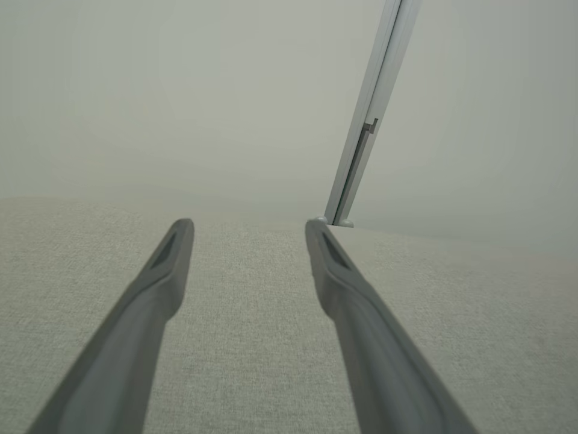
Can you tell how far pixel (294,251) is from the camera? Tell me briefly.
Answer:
Its depth is about 37.7 cm.
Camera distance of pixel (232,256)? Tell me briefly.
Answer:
I'd say 33.7 cm.
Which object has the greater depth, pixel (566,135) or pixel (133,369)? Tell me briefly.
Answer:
Pixel (566,135) is the farther one.
